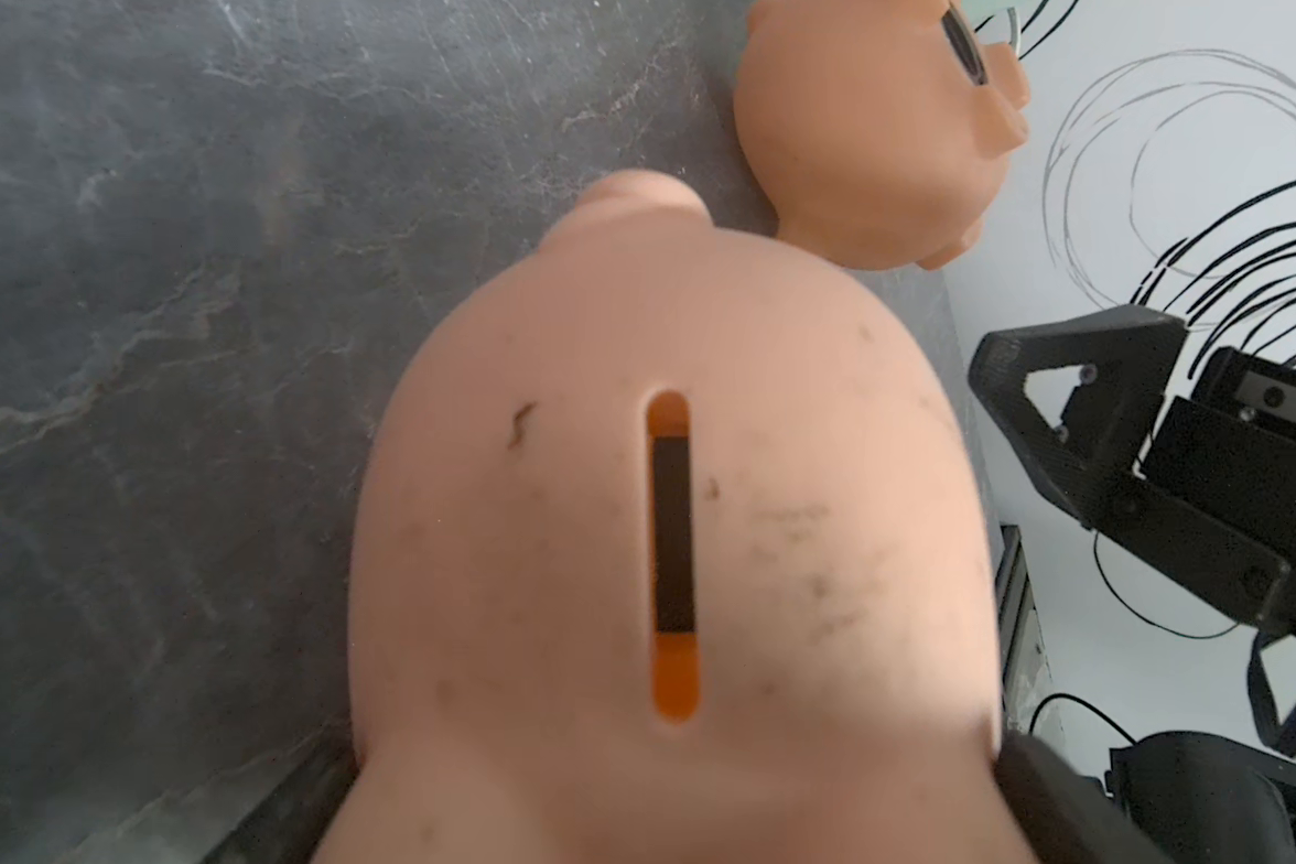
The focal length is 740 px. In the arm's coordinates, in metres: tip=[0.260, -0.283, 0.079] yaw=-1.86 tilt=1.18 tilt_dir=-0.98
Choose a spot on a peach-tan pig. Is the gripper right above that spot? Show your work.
Peach-tan pig: at (874, 110)
Spot straight below the gripper: (675, 741)
Error right in the image ≈ 0.139 m
Error up in the image ≈ 0.168 m
Image right, in the arm's axes = (cos(yaw), sin(yaw)) = (cos(-1.86), sin(-1.86)) = (-0.285, -0.958)
Image up, in the arm's axes = (-sin(yaw), cos(yaw)) = (0.958, -0.285)
Move = error right * image right + error up * image up = 0.139 * (-0.285, -0.958) + 0.168 * (0.958, -0.285) = (0.121, -0.181) m
Goal = tip + move = (0.260, -0.283) + (0.121, -0.181) = (0.381, -0.464) m
Length of the move = sqrt(0.121^2 + (-0.181)^2) = 0.218 m
Lined up (within 0.02 m)? 0.218 >= 0.02, so no
